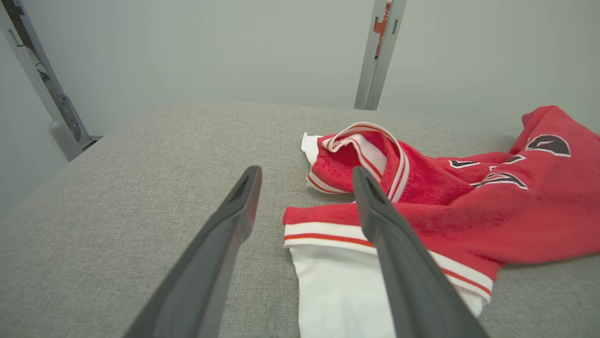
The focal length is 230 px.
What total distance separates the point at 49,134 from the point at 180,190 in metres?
0.639

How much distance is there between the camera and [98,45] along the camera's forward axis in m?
0.647

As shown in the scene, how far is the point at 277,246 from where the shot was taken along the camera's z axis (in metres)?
0.191

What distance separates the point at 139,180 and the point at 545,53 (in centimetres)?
102.7

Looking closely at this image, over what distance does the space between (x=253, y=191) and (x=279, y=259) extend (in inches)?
4.48

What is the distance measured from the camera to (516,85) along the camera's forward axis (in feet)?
2.239

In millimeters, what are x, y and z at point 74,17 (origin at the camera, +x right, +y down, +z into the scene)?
(-636, -407, 601)

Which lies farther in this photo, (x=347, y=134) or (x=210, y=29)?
(x=210, y=29)

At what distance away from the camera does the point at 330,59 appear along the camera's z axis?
2.167ft

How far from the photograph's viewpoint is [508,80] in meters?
0.675

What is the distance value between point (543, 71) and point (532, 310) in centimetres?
84.7

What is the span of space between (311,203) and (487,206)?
147 millimetres

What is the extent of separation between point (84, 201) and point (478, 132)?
547 millimetres

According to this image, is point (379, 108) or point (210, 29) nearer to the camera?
point (210, 29)

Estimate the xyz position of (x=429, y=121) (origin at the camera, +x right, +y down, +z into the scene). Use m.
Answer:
(0.227, -0.071, 0.397)

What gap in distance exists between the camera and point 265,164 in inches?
10.67

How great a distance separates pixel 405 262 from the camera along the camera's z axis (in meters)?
0.064

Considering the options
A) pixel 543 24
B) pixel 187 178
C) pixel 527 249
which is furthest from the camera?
pixel 543 24

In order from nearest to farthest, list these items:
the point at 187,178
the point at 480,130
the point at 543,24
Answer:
the point at 187,178 < the point at 480,130 < the point at 543,24

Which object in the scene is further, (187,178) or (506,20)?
(506,20)

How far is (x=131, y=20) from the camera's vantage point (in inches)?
23.97

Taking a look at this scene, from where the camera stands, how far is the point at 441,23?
0.594 m

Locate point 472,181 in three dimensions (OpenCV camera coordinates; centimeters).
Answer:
(17.1, 2.0, 22.2)
